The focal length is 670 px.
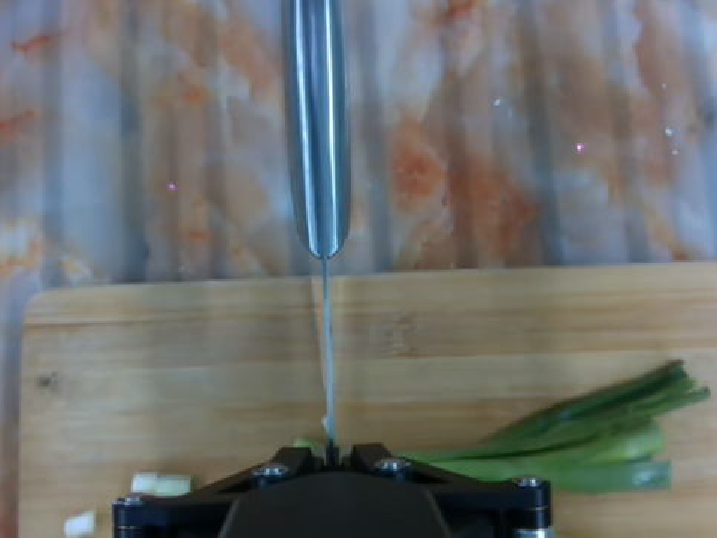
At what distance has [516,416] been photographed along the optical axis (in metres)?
0.300

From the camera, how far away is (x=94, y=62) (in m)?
0.345

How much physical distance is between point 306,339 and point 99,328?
0.315ft

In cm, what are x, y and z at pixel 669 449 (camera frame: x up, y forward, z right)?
(-7.8, 29.7, 13.5)

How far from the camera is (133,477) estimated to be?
29.7 centimetres

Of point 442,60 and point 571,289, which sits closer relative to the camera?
point 571,289

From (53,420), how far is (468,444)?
187 millimetres

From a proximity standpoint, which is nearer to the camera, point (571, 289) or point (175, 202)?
point (571, 289)

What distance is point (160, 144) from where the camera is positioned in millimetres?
338

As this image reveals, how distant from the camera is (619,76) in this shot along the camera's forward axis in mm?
341

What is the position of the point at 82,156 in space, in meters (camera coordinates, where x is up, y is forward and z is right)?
(0.057, 0.338, -0.139)

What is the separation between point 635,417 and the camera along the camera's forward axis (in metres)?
0.297

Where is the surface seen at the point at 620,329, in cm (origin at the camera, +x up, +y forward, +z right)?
(-2.7, 30.6, 11.7)

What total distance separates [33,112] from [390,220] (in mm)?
190

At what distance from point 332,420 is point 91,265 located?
0.142 m

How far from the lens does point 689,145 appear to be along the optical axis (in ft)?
1.098

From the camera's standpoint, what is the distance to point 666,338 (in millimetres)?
305

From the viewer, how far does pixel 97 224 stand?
33.3 centimetres

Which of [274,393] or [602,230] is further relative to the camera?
[602,230]

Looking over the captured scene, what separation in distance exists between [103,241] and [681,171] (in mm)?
284

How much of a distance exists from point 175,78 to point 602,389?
25.4 cm
